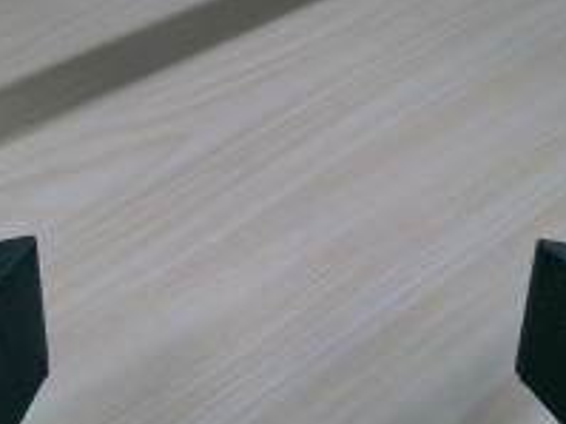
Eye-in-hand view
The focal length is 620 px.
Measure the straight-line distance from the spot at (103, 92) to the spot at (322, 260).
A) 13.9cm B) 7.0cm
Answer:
A
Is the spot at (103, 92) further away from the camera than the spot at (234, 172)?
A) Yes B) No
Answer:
A
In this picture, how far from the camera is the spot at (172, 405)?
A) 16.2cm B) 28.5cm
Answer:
A
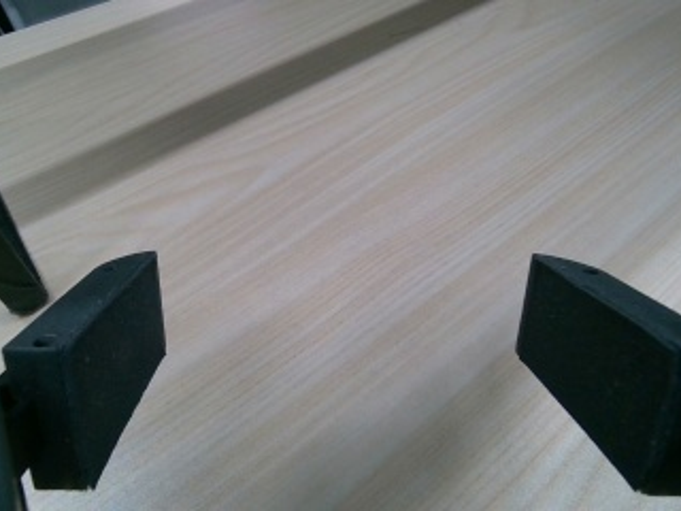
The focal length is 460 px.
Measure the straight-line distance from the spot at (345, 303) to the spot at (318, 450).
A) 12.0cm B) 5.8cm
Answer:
B
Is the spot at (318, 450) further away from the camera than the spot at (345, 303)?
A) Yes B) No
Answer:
B
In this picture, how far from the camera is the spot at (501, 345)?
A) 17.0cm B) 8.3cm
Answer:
A
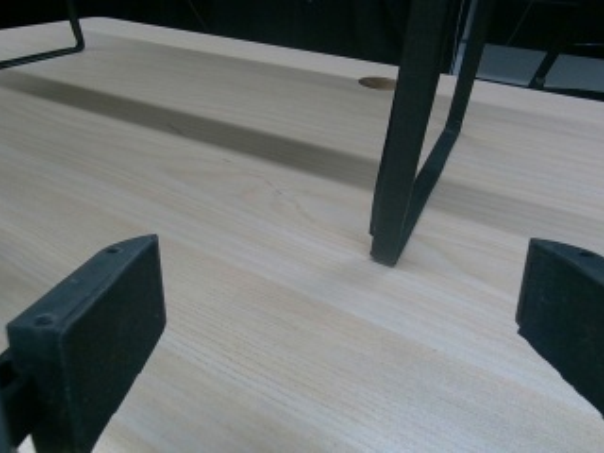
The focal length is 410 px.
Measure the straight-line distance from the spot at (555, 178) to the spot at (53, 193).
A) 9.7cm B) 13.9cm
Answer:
B
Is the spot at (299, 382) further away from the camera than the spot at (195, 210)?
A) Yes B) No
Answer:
B
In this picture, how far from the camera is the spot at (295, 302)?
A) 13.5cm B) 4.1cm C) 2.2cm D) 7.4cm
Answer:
D
